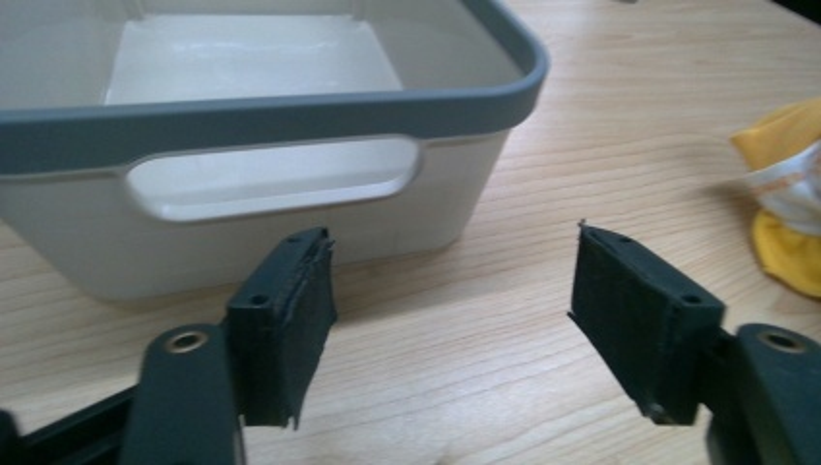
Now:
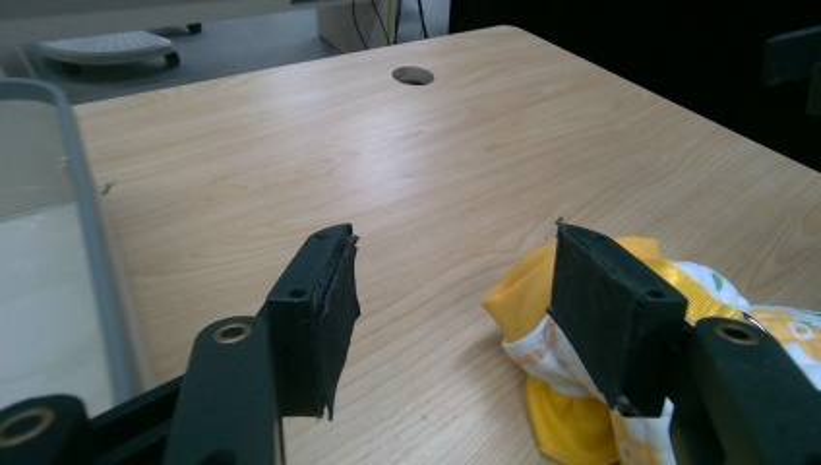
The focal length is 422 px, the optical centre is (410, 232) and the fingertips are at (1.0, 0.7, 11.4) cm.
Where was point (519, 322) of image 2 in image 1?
[778, 150]
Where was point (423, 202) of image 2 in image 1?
[634, 85]
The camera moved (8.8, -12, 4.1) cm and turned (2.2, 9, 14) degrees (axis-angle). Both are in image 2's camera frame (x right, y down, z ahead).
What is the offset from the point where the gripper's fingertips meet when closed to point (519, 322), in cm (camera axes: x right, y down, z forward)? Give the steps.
Same point in image 1: (778, 150)
Lens distortion: small
With the camera's turn undone = (778, 150) rotated by (-2.2, -9, -14) degrees = (648, 105)
Disparity in y = 105 - 322 = -217 px
Pixels from centre = 105 - 232 = -127 px
Depth = (focal length * move down - pixels from centre * move ahead) / disparity = (422 * (-12) - (-127) * 4.1) / (-217) = (-5064 - (-520.7)) / (-217) = -4543.3 / (-217) = 20.9 cm
Right of the camera = (x - centre x) * depth / focal length = (519 - 410) * 20.9 / 422 = 5.4 cm
Down from the camera = (y - centre y) * depth / focal length = (322 - 232) * 20.9 / 422 = 4.5 cm
From the fingertips = (right, down, depth) - fingertips = (5.4, 4.5, 20.9) - (1.0, 0.7, 11.4) = (4.4, 3.8, 9.5) cm
Would closing now pinch that exact spot? no
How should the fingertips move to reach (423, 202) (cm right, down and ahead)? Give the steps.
Same point in image 1: (634, 85)
Lens distortion: small
With the camera's turn undone = (634, 85) rotated by (-2.2, -9, -14) degrees = (517, 73)
Disparity in y = 73 - 202 = -129 px
Pixels from centre = 73 - 232 = -159 px
Depth = (focal length * move down - pixels from centre * move ahead) / disparity = (422 * (-12) - (-159) * 4.1) / (-129) = (-5064 - (-651.9)) / (-129) = -4412.1 / (-129) = 34.2 cm
Right of the camera = (x - centre x) * depth / focal length = (423 - 410) * 34.2 / 422 = 1.1 cm
Down from the camera = (y - centre y) * depth / focal length = (202 - 232) * 34.2 / 422 = -2.4 cm
From the fingertips = (right, down, depth) - fingertips = (1.1, -2.4, 34.2) - (1.0, 0.7, 11.4) = (0.1, -3.1, 22.8) cm
Would closing now pinch that exact spot? no
